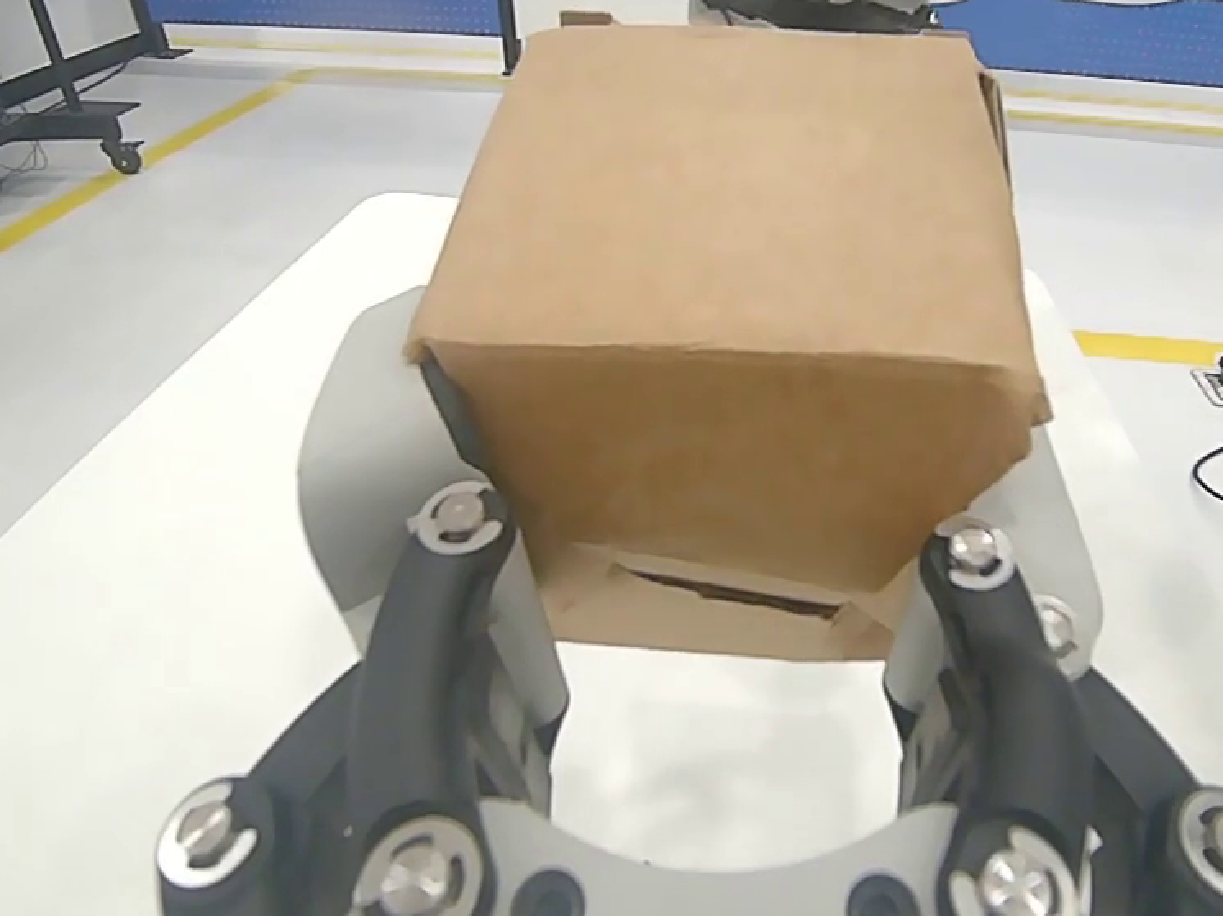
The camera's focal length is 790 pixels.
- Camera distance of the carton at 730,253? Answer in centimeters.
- Looks like 9.2 cm.
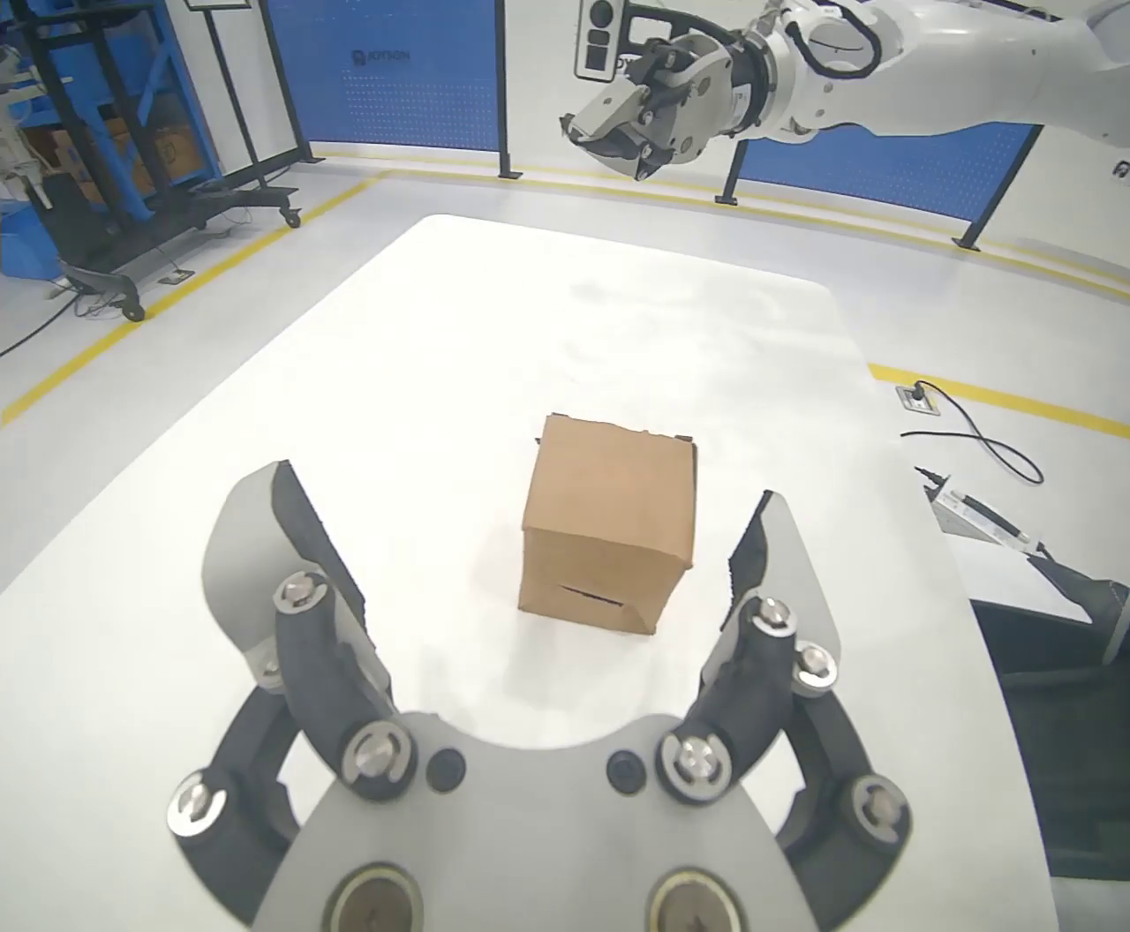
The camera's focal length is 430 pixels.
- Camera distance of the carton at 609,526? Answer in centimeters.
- Looks like 18.5 cm.
